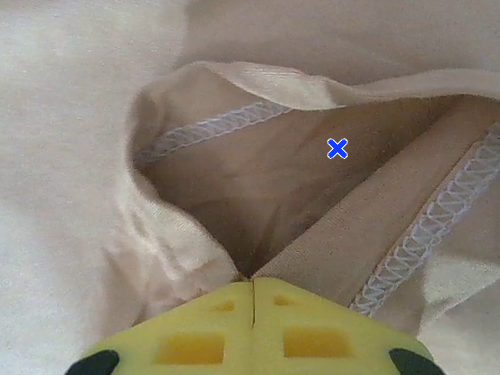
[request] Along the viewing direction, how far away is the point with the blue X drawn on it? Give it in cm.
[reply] 10.7
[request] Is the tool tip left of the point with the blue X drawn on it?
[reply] yep
